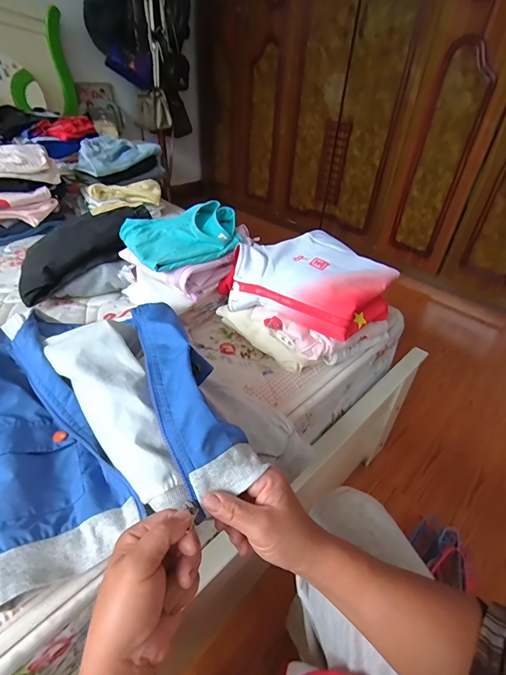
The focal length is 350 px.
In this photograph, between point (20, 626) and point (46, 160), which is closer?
point (20, 626)

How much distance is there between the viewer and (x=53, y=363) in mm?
465

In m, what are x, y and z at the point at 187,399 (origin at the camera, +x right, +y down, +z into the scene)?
(-0.067, 0.063, 0.360)

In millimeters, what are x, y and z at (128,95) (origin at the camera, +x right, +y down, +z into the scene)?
(-738, -1439, 2101)

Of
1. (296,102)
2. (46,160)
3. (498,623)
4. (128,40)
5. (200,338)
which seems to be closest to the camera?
(498,623)

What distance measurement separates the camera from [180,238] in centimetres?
63.8

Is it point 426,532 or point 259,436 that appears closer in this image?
point 259,436

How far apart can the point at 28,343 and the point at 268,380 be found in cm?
35.1

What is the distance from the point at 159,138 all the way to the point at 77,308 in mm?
2106

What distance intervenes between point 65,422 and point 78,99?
2221 mm

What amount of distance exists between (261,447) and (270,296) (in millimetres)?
249

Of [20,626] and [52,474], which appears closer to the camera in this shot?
[20,626]

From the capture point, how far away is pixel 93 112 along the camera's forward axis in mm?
2078

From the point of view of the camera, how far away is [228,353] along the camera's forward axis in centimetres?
61.0

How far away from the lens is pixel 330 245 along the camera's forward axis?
0.667 m

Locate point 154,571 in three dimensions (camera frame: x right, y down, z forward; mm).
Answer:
(-73, 174, 263)

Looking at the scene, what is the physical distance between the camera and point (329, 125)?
7.874ft

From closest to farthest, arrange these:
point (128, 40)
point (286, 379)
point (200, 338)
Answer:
point (286, 379) < point (200, 338) < point (128, 40)

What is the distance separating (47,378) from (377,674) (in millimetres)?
493

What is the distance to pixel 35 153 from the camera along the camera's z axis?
0.886m

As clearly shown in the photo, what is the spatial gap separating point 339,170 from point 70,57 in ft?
5.884

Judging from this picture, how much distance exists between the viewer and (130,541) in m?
0.287

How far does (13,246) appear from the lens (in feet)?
2.844
